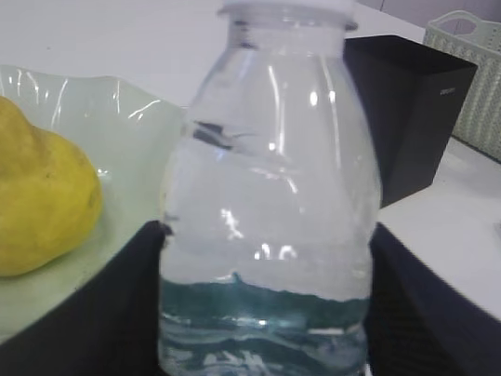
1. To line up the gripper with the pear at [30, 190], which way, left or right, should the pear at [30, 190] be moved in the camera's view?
right
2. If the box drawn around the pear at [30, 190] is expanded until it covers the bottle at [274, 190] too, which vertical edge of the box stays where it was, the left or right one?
left
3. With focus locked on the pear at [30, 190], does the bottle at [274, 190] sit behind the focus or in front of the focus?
in front of the focus
